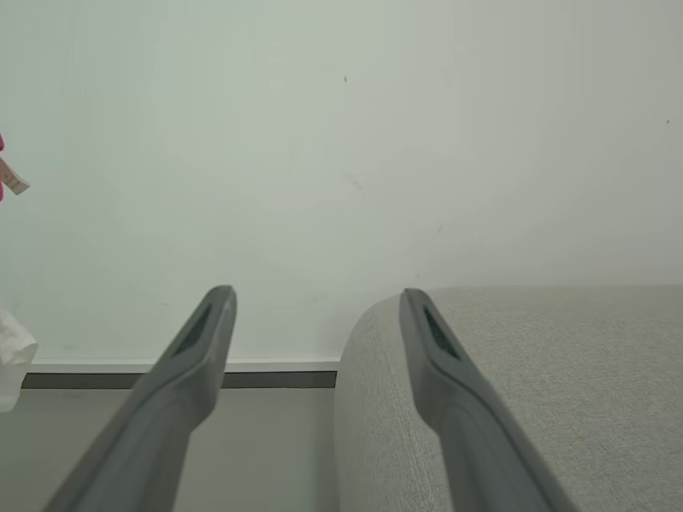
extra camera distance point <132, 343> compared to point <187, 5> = 0.186 m
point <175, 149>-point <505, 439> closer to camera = point <505, 439>
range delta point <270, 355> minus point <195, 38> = 0.203 m
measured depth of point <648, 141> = 0.732 m
